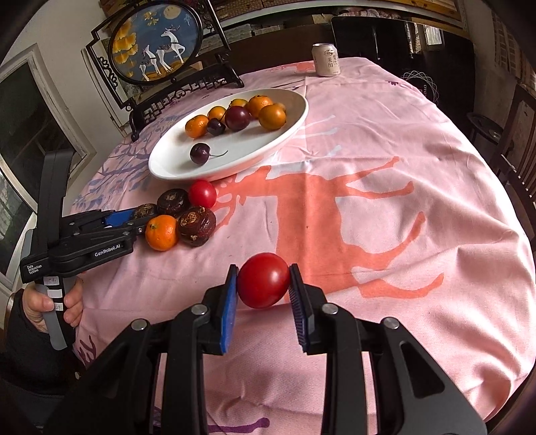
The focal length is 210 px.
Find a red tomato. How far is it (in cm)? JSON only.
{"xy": [263, 281], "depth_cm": 10.3}
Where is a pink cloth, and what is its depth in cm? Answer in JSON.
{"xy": [391, 215], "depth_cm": 14.9}
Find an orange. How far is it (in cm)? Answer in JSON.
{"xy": [160, 230], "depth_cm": 18.6}
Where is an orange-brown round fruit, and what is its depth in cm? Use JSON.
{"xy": [272, 116], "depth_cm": 25.5}
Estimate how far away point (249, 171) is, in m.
0.236
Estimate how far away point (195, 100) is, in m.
0.557
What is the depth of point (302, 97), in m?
0.263
